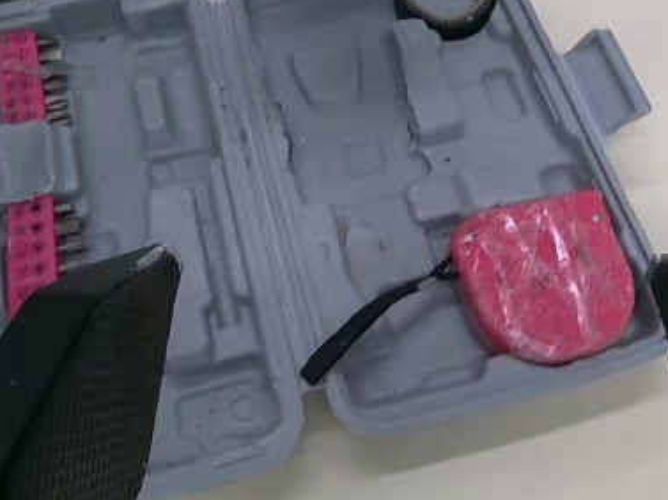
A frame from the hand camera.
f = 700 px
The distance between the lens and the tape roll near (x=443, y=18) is 277 mm.
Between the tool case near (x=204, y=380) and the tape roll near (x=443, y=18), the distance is 169 mm.
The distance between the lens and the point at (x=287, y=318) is 225 mm.
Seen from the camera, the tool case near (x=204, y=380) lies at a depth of 231 mm.
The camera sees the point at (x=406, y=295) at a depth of 227 mm.
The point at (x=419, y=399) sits 219 mm from the camera.
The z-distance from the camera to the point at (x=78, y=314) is 72 mm.
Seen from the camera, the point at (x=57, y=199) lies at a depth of 249 mm.
